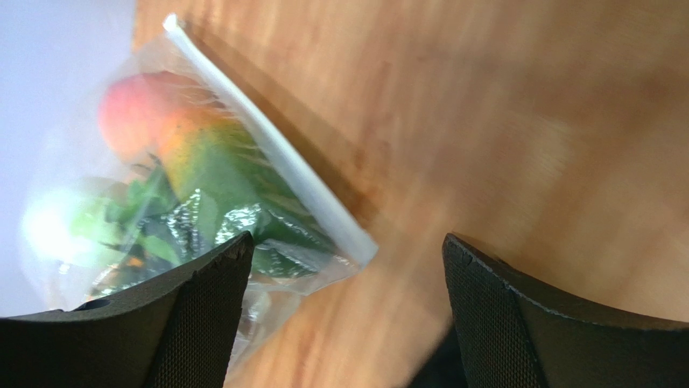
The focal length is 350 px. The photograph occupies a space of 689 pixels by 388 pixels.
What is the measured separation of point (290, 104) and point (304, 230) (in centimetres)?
9.3

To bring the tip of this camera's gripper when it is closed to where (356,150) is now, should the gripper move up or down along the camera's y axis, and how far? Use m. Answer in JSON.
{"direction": "up", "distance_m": 0.044}

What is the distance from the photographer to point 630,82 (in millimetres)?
110

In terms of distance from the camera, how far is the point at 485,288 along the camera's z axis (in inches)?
4.08

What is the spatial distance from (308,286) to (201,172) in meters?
0.077

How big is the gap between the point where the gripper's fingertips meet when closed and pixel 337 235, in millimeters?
22

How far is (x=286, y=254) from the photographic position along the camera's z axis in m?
0.159

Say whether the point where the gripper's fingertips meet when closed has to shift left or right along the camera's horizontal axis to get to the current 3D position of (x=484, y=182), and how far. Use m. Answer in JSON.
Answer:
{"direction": "right", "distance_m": 0.056}

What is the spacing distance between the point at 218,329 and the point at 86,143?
355 mm

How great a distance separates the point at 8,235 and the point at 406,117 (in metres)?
0.441

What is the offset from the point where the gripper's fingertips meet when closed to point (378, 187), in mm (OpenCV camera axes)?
(15, -24, 28)

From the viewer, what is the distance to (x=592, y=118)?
0.384 ft

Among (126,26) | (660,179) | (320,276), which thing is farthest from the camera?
(126,26)

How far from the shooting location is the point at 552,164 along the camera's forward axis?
126 millimetres

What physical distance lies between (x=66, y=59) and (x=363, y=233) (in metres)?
0.352

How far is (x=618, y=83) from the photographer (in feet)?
0.367

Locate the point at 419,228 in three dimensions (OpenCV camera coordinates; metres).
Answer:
(0.033, 0.014, 0.163)

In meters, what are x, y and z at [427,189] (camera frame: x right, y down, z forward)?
(0.035, -0.003, 0.160)

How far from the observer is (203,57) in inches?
10.23

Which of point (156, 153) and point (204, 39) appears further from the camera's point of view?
point (204, 39)

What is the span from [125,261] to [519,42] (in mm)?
212

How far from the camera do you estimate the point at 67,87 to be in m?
0.341

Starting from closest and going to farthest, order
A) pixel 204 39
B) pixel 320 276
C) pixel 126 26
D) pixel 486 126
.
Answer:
pixel 486 126, pixel 320 276, pixel 204 39, pixel 126 26

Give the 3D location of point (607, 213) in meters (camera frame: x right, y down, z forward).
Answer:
(0.087, 0.005, 0.116)

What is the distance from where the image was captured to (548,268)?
0.423 feet

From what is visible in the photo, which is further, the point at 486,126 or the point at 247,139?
the point at 247,139

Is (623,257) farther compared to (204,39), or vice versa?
(204,39)
